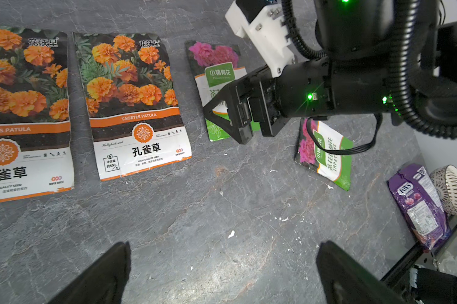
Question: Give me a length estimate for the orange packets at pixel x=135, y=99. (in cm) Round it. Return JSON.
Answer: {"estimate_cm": 17}

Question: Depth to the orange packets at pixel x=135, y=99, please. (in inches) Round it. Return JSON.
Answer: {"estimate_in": 10}

